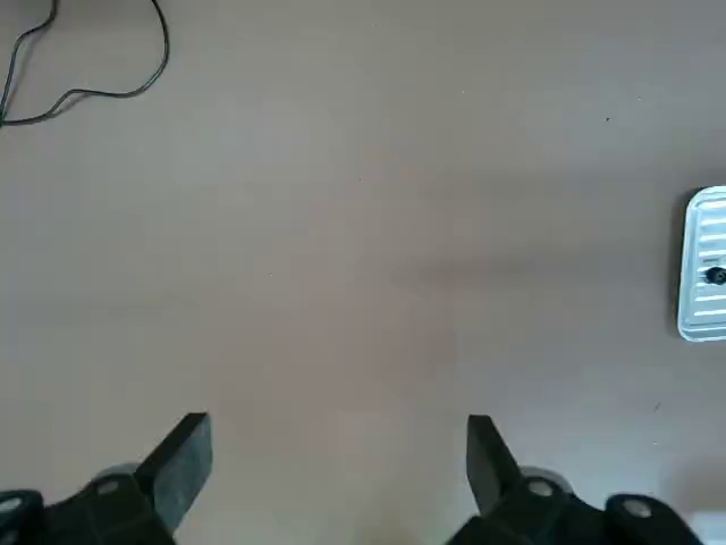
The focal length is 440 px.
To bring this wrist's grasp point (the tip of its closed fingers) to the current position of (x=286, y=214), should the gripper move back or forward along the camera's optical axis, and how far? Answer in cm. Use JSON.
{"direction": "forward", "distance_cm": 40.0}

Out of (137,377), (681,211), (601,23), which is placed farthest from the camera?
(137,377)

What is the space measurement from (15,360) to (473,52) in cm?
73.7

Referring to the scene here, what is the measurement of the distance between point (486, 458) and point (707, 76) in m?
0.594

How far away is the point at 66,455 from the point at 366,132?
2.127 feet

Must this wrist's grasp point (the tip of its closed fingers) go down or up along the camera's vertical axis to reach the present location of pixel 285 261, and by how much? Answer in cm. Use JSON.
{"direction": "up", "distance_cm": 7.3}

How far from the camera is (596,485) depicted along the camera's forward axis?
64.0 centimetres

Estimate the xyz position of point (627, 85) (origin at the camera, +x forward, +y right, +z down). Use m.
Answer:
(0.504, 0.304, -0.223)

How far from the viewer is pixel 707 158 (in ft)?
1.710

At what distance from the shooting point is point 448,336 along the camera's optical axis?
590mm

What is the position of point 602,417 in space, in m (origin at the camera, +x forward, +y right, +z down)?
(0.612, 0.334, 0.194)

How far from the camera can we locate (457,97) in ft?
1.687

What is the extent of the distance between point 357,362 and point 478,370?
165 mm

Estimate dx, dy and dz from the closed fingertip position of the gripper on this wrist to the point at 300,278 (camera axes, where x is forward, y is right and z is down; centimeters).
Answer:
(42.0, -7.6, -5.1)

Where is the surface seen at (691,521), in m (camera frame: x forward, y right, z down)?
(0.650, 0.485, 0.361)

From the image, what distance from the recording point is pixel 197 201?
1.823 feet

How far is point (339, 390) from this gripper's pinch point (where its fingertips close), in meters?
0.472

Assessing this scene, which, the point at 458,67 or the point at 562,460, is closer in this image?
the point at 458,67

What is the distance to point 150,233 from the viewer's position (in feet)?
1.864

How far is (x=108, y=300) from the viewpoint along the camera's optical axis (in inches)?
23.36

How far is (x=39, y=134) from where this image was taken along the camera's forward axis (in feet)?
1.776

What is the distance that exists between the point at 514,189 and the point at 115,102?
497mm

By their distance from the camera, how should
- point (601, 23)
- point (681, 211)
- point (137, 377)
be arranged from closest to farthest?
point (601, 23), point (681, 211), point (137, 377)

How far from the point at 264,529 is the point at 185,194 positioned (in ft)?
1.700

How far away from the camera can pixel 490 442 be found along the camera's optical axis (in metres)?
0.119

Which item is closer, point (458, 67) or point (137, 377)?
point (458, 67)

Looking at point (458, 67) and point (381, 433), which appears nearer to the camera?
point (458, 67)
